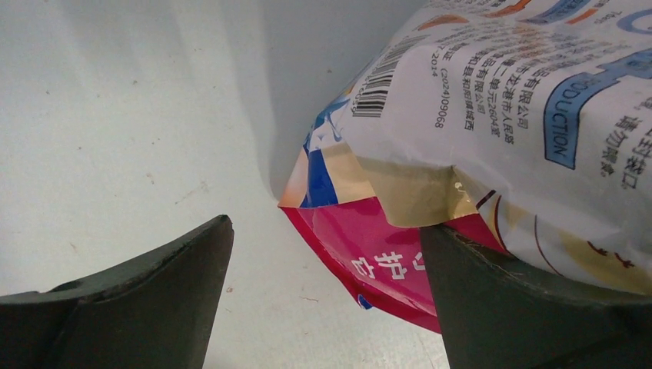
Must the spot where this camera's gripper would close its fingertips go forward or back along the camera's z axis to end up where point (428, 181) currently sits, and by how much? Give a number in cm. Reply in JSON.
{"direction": "back", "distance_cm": 3.2}

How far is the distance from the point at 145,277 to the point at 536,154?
10.6 centimetres

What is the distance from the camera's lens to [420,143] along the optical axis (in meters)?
0.11

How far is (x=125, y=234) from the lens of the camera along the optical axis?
0.658 feet

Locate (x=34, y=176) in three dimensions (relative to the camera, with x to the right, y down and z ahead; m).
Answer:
(-0.165, -0.005, 0.184)

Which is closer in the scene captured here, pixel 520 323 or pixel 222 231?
pixel 520 323

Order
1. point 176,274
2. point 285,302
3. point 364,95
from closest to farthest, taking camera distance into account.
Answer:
point 176,274 → point 364,95 → point 285,302

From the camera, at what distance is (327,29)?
0.22 meters

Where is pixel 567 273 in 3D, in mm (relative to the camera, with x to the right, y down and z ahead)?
(65, 24, 89)

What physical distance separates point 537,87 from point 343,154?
3.17 inches

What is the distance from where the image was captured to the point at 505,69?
0.09 metres

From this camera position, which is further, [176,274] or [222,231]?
[222,231]

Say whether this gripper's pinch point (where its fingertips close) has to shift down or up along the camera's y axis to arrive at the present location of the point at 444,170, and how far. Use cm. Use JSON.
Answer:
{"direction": "up", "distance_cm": 2.3}

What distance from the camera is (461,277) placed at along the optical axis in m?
0.10

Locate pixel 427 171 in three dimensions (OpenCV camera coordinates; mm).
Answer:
(35, -5, 116)

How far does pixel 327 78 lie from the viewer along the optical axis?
225 millimetres

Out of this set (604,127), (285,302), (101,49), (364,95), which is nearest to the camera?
(604,127)

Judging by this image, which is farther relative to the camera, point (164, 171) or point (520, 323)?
point (164, 171)

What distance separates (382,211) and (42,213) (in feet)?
0.63

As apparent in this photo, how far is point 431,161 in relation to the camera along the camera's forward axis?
0.11 m

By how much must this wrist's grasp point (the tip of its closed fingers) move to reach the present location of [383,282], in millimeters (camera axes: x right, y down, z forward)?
(31, 33, 22)

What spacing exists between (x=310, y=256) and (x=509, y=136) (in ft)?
0.56

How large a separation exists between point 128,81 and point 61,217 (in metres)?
0.09

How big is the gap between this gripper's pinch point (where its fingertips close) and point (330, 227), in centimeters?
2.5

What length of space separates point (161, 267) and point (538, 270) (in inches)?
4.01

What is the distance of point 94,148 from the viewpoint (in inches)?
7.50

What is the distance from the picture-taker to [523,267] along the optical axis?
3.49 inches
